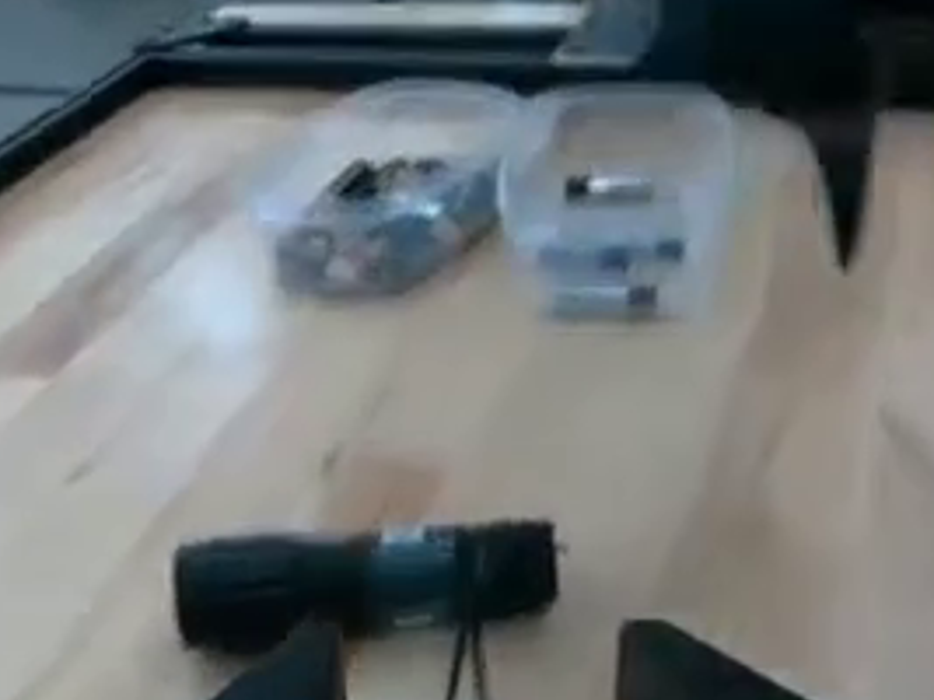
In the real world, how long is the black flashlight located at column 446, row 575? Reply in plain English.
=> Taking its longest dimension, the black flashlight located at column 446, row 575 measures about 10.9 cm.
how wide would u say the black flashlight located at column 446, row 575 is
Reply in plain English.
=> The real width of the black flashlight located at column 446, row 575 is roughly 2.9 cm.
